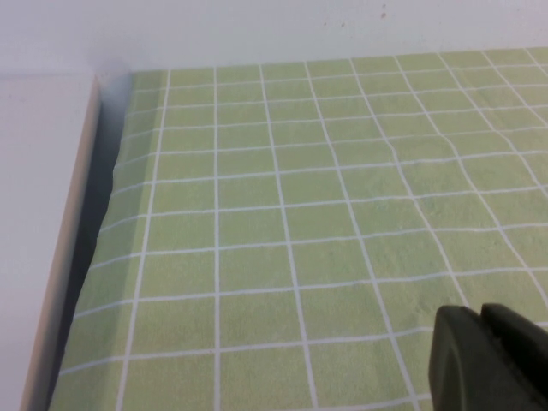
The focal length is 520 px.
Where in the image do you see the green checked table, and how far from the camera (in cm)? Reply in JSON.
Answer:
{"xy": [258, 214], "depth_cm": 38.8}

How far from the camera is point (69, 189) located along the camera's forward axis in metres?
0.42

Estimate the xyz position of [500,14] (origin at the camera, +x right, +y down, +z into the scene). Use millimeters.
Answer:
(259, -224, 589)

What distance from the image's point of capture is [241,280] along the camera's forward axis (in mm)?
337

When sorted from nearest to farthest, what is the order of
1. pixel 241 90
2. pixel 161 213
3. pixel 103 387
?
pixel 103 387
pixel 161 213
pixel 241 90

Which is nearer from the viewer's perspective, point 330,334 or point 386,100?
point 330,334

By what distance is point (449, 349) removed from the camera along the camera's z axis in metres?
0.10

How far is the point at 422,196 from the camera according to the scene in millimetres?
403

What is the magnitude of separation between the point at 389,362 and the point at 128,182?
0.830ft

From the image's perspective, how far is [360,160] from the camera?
1.451 ft

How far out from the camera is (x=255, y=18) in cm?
56.1

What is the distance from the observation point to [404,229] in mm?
373

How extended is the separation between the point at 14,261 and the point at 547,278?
0.35m

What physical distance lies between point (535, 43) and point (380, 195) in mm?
364

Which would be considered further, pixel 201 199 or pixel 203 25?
pixel 203 25

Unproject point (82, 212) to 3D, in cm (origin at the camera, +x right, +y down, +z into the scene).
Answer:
(-16.6, 0.0, 45.8)

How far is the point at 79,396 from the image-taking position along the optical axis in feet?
0.90
